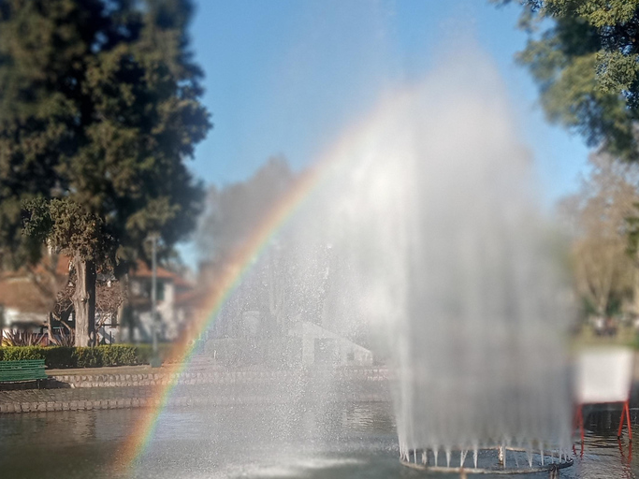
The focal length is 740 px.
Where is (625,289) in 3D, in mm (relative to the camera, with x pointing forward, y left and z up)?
(58646, -24150, -3954)

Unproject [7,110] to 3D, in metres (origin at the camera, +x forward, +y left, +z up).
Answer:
(20.80, 8.87, 3.66)

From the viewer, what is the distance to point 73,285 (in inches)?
854

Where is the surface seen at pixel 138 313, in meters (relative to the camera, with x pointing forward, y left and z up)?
(41.59, 10.25, -4.22)

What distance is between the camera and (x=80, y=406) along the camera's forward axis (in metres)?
16.7

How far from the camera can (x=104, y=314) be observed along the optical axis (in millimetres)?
23213

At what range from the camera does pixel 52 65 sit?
22.2m

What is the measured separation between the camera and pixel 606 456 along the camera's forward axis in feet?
37.9

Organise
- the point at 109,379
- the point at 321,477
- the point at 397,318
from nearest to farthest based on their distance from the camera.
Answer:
the point at 321,477 → the point at 397,318 → the point at 109,379

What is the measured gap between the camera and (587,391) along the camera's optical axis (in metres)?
16.1

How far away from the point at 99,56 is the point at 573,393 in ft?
58.5

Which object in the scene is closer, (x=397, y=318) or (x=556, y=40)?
(x=397, y=318)

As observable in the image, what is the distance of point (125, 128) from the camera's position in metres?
25.4

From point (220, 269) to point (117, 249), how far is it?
6.19m

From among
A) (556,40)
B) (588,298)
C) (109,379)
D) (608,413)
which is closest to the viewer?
(608,413)

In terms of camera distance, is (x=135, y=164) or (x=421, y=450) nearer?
(x=421, y=450)

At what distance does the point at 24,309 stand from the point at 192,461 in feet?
97.4

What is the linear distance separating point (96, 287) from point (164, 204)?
5.88m

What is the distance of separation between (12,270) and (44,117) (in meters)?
6.95

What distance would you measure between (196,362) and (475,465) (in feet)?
44.3

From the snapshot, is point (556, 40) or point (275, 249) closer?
point (275, 249)

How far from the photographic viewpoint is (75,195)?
866 inches

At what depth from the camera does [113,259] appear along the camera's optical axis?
22.3 meters
